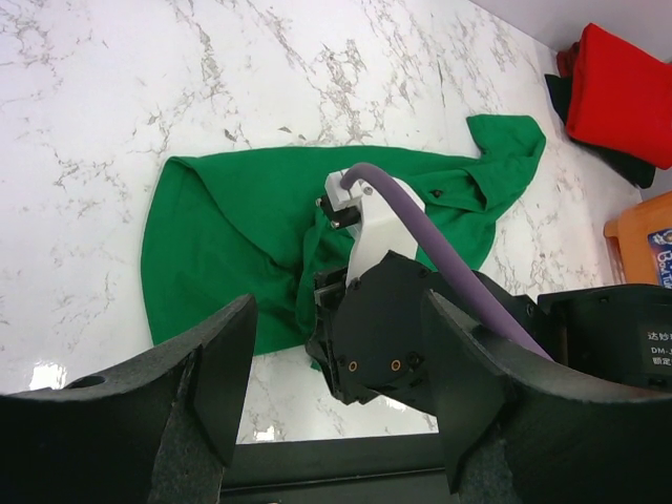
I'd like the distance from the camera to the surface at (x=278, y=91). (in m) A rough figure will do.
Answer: 0.45 meters
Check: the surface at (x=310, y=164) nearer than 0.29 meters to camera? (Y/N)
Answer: N
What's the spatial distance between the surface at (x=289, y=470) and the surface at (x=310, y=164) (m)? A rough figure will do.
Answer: 0.29 meters
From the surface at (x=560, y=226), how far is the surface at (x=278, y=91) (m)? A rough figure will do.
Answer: 0.47 meters
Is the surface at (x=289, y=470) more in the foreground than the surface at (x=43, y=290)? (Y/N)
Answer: N
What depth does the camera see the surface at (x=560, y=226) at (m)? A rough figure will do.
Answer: 0.64 meters
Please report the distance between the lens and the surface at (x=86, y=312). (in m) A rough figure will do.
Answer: 0.30 meters
